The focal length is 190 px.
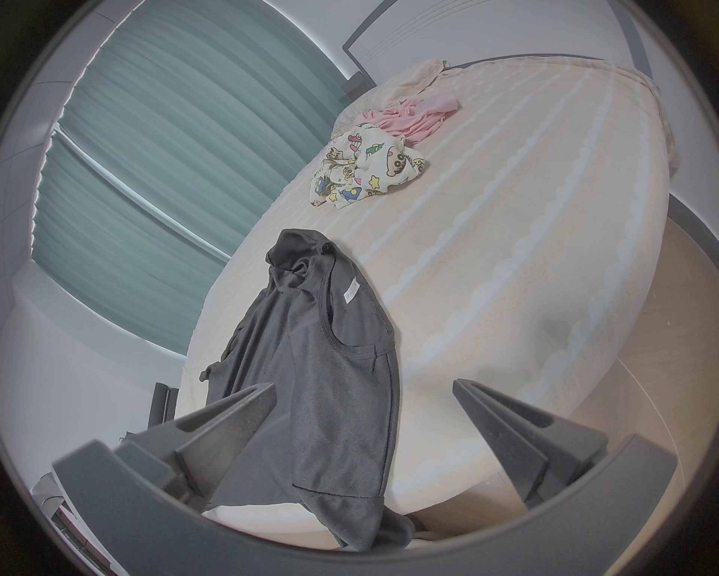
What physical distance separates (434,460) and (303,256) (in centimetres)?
33.4

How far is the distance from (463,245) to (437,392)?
0.136 metres

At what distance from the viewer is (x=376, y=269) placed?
9.40 inches

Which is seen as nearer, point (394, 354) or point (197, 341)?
point (394, 354)

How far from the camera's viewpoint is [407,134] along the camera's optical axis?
1.115 ft

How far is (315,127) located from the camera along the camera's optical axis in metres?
1.249

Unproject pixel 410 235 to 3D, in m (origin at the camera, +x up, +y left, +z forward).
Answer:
(0.065, -0.063, 0.230)

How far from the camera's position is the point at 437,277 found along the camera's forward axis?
17.9 centimetres

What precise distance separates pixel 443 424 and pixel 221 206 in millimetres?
1835

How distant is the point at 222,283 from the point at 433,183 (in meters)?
1.188

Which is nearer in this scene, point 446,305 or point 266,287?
point 446,305

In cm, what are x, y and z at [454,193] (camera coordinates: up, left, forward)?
(11.9, -12.0, 21.5)

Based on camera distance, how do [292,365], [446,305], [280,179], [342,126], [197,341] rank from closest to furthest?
[446,305] → [292,365] → [197,341] → [342,126] → [280,179]

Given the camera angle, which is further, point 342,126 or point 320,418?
point 342,126

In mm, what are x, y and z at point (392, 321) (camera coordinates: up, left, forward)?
(-33, -33, 188)

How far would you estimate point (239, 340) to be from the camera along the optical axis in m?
0.380

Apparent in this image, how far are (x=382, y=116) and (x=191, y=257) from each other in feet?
6.196

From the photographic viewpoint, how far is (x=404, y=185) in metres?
0.289

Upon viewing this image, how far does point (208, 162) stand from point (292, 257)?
5.034 ft

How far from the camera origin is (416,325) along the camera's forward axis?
0.169 m

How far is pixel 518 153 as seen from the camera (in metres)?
0.173

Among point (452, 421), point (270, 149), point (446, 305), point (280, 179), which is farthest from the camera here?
point (280, 179)

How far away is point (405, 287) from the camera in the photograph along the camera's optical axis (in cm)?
19.7
